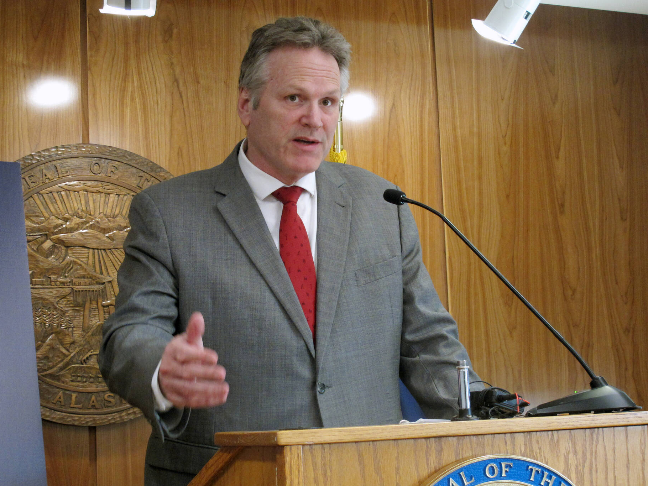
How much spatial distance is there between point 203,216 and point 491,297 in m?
2.03

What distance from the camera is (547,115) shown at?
3.63 m

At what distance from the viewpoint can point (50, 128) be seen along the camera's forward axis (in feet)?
9.69

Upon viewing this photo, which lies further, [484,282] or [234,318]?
[484,282]

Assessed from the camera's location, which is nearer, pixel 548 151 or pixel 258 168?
pixel 258 168

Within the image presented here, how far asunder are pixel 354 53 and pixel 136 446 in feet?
6.72

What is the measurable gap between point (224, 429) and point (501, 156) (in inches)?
94.2

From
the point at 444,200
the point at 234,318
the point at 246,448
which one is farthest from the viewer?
the point at 444,200

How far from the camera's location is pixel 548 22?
12.2 feet

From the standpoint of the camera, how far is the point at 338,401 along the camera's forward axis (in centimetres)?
165

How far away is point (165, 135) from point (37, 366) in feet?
3.64

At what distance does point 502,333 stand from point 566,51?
1562mm

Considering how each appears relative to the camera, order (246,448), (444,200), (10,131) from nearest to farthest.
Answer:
(246,448)
(10,131)
(444,200)

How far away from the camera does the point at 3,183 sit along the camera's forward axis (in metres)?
2.55

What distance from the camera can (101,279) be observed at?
287 centimetres

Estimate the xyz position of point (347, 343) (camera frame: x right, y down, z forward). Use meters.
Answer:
(0.06, 0.25, 1.72)

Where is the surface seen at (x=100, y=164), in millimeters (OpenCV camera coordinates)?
(-933, -327, 2913)

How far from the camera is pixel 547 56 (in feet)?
12.0

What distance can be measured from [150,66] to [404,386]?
1969 mm

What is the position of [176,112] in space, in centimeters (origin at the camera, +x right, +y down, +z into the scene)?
(-66, -59, 313)

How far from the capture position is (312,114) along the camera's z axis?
6.06ft

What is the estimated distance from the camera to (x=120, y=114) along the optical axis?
3047 millimetres

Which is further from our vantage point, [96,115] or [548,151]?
[548,151]
